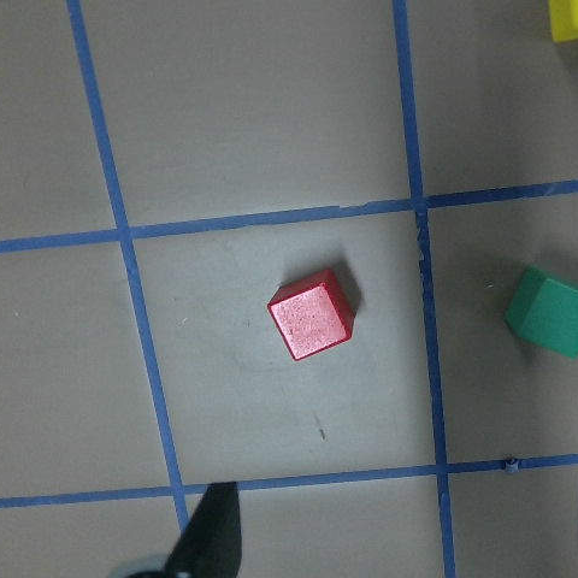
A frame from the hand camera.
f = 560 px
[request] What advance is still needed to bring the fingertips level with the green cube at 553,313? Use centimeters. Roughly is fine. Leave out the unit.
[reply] 26
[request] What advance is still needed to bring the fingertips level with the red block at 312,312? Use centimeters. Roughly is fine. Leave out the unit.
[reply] 26
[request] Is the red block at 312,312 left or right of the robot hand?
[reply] left
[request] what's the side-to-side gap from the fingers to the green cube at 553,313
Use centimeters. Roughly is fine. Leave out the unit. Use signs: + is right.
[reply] 13
